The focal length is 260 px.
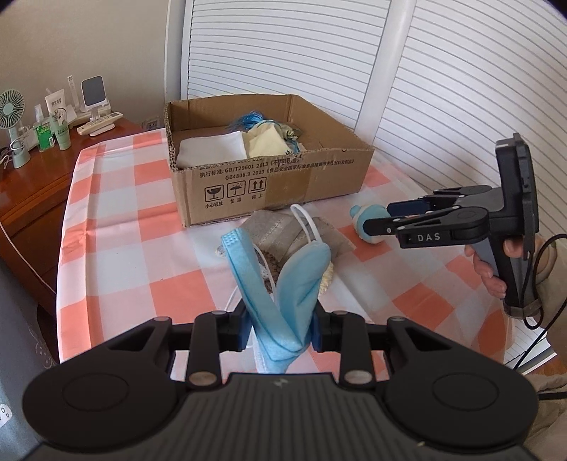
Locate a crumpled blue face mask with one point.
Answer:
(284, 302)

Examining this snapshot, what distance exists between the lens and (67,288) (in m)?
0.207

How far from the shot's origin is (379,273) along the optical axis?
0.283 metres

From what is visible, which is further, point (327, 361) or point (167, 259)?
point (167, 259)

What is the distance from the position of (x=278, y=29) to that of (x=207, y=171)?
0.596m

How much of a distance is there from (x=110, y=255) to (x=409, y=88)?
58.8 centimetres

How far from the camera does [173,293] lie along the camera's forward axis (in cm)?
23.3

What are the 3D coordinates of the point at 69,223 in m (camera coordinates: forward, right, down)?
(0.261, -0.271, -0.019)

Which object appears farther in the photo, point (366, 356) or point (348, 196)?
point (348, 196)

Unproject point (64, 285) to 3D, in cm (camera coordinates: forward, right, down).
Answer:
(20.9, -23.0, 5.0)

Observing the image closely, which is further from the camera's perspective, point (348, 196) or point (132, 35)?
point (132, 35)

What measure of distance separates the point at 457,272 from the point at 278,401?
0.346 m

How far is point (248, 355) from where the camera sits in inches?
8.01

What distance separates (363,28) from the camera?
43.6 centimetres

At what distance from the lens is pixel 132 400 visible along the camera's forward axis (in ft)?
0.150

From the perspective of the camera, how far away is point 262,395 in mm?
54

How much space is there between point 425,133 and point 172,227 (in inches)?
20.05

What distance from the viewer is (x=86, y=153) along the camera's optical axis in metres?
0.372
